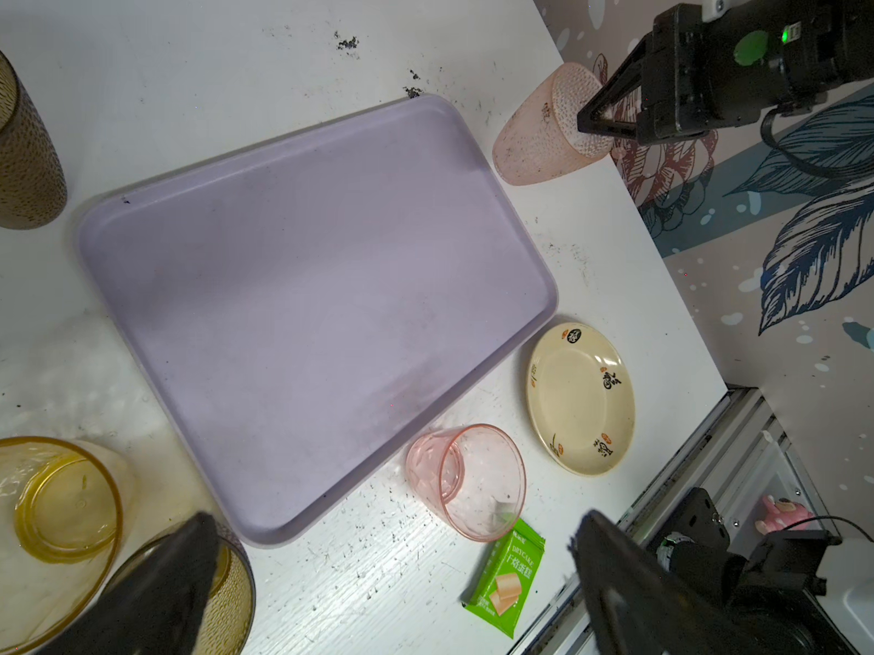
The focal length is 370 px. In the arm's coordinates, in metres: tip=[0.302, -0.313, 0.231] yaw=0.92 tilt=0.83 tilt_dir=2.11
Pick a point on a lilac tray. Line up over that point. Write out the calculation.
Lilac tray: pixel (322, 279)
Spot straight below the gripper: (284, 466)
Offset right in the image ≈ 0.021 m
Offset up in the image ≈ 0.146 m
Image right, in the arm's axes = (cos(yaw), sin(yaw)) = (cos(0.92), sin(0.92)) = (0.606, 0.796)
Image up, in the arm's axes = (-sin(yaw), cos(yaw)) = (-0.796, 0.606)
Move = offset right × image right + offset up × image up = 0.021 × (0.606, 0.796) + 0.146 × (-0.796, 0.606) = (-0.103, 0.105) m
New position = tip + move = (0.302, -0.313) + (-0.103, 0.105) = (0.199, -0.208) m
Length of the move = √((-0.103)² + 0.105²) = 0.147 m
Lined up already (within 0.02 m)? 0.147 ≥ 0.02, so no
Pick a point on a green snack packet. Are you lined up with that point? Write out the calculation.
Green snack packet: pixel (498, 598)
Spot straight below the gripper: (284, 466)
Offset right in the image ≈ 0.182 m
Offset up in the image ≈ -0.104 m
Image right, in the arm's axes = (cos(yaw), sin(yaw)) = (cos(0.92), sin(0.92)) = (0.606, 0.796)
Image up, in the arm's axes = (-sin(yaw), cos(yaw)) = (-0.796, 0.606)
Move = offset right × image right + offset up × image up = 0.182 × (0.606, 0.796) + (-0.104) × (-0.796, 0.606) = (0.193, 0.082) m
New position = tip + move = (0.302, -0.313) + (0.193, 0.082) = (0.495, -0.231) m
Length of the move = √(0.193² + 0.082²) = 0.210 m
Lined up (within 0.02 m)? 0.210 ≥ 0.02, so no
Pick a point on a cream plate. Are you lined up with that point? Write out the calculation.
Cream plate: pixel (578, 384)
Spot straight below the gripper: (284, 466)
Offset right in the image ≈ 0.312 m
Offset up in the image ≈ 0.072 m
Image right, in the arm's axes = (cos(yaw), sin(yaw)) = (cos(0.92), sin(0.92)) = (0.606, 0.796)
Image up, in the arm's axes = (-sin(yaw), cos(yaw)) = (-0.796, 0.606)
Move = offset right × image right + offset up × image up = 0.312 × (0.606, 0.796) + 0.072 × (-0.796, 0.606) = (0.132, 0.292) m
New position = tip + move = (0.302, -0.313) + (0.132, 0.292) = (0.434, -0.021) m
Length of the move = √(0.132² + 0.292²) = 0.320 m
Lined up (within 0.02 m)? 0.320 ≥ 0.02, so no
